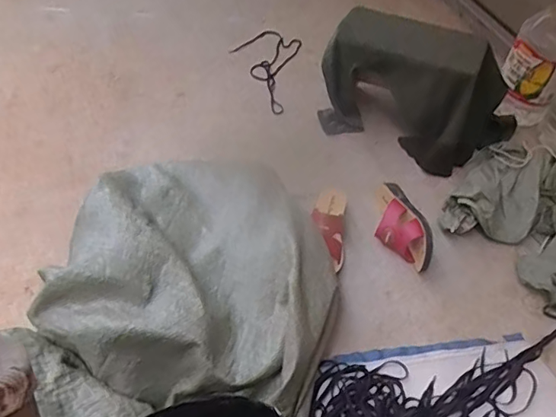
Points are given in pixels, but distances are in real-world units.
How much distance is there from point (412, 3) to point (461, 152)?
919 millimetres

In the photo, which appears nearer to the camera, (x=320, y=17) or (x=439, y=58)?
(x=439, y=58)

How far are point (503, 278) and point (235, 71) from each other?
3.011 feet

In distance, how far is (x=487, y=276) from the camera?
0.988m

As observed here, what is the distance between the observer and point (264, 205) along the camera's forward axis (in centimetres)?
87.7

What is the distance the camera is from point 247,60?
1.475 meters

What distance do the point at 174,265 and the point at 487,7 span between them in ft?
5.465

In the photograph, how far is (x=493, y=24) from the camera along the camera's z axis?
182.7 cm

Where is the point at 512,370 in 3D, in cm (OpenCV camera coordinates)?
(41.3, 28.6, 85.1)

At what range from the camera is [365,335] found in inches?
34.85

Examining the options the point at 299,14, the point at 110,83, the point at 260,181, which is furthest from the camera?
the point at 299,14

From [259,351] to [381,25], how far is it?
793 mm

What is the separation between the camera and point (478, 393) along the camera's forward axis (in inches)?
32.22

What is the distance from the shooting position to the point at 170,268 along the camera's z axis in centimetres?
74.4

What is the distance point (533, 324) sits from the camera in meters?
0.915

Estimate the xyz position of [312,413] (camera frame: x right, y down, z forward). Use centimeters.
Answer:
(5.6, 33.0, 77.8)

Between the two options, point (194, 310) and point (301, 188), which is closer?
point (194, 310)

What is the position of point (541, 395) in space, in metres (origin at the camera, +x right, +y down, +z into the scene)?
(0.451, 0.320, 0.828)

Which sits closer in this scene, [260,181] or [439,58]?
[260,181]

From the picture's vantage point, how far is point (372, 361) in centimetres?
84.9

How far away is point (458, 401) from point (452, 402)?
11mm

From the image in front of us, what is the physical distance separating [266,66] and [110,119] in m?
0.491

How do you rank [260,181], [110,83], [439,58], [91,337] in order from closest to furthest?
[91,337], [260,181], [439,58], [110,83]
